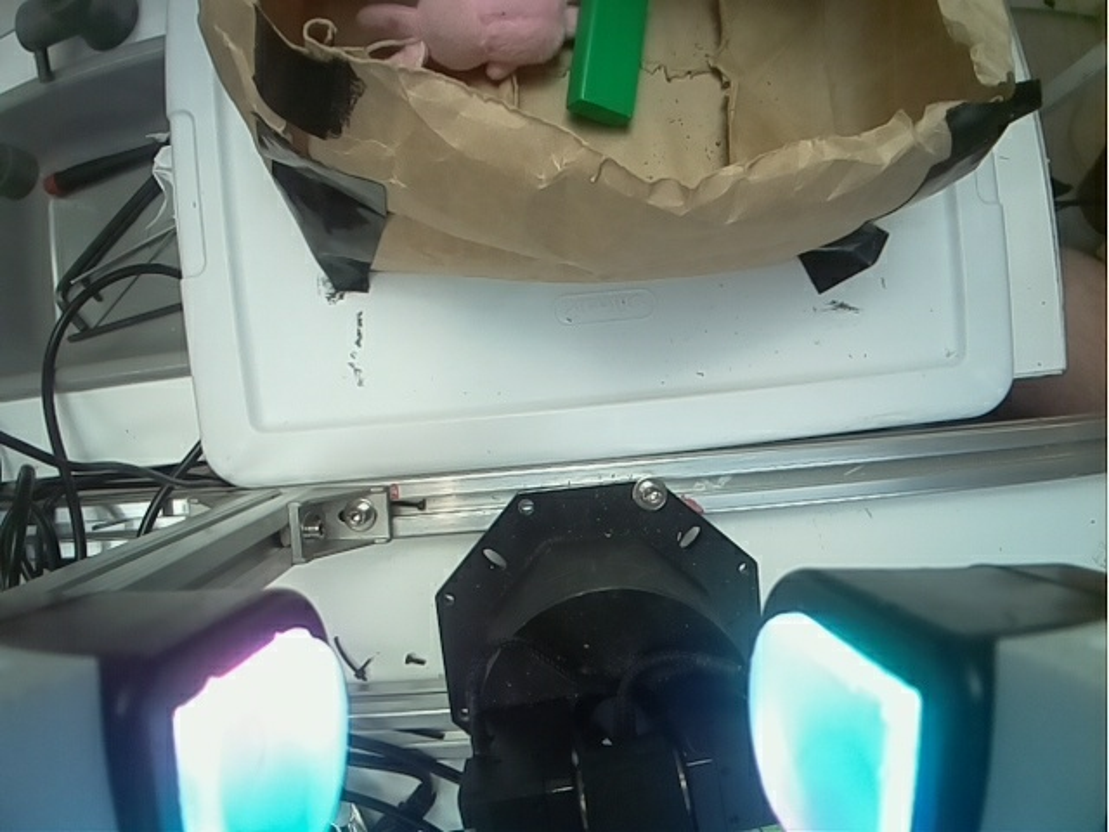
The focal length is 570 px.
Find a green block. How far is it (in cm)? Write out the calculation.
Pixel: (610, 59)
Edge pixels: (573, 57), (642, 65)
Apparent size = √((642 - 573)² + (65 - 57)²) = 69 px
Actual size ≈ 3.1 cm
Depth = focal length · actual size / apparent size = 570 · 3.1 / 69 = 25.6 cm
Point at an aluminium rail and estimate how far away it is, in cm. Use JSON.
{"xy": [867, 465], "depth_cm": 26.1}
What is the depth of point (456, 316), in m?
0.271
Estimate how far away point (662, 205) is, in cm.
13.6
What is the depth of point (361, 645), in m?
0.296
